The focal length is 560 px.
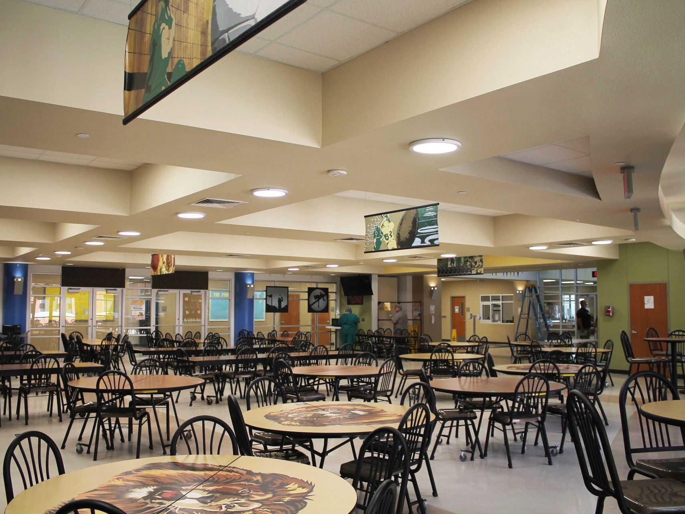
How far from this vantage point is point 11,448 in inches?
99.9

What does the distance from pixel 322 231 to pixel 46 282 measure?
1127cm

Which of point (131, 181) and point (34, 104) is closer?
point (34, 104)

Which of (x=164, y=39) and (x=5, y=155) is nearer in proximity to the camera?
(x=164, y=39)

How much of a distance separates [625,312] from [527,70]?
1231cm

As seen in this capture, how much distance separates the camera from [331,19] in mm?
3095

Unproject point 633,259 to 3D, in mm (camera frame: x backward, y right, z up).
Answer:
(-13315, 6797, -52)

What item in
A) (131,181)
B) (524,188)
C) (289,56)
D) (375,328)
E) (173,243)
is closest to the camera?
(289,56)

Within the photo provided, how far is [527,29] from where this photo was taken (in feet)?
8.89

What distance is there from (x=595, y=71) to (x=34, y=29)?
9.41ft

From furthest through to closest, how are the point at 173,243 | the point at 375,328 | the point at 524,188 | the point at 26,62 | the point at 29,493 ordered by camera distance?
the point at 375,328 > the point at 173,243 > the point at 524,188 > the point at 26,62 > the point at 29,493

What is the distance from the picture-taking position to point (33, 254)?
1190 cm

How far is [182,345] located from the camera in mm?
12608

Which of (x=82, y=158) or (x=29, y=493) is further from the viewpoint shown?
(x=82, y=158)

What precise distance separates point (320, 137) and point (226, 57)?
0.82 m

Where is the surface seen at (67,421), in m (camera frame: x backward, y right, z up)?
(-7.60, -3.74, -2.23)

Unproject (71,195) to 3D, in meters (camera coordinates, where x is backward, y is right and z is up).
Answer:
(-6.52, -3.16, 0.72)

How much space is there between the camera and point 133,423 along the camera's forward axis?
23.3ft

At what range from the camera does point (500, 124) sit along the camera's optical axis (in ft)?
11.2

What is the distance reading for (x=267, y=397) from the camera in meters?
8.96

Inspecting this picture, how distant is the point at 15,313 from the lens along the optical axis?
50.0 ft

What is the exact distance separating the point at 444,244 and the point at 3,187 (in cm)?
667

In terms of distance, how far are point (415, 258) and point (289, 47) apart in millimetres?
10329
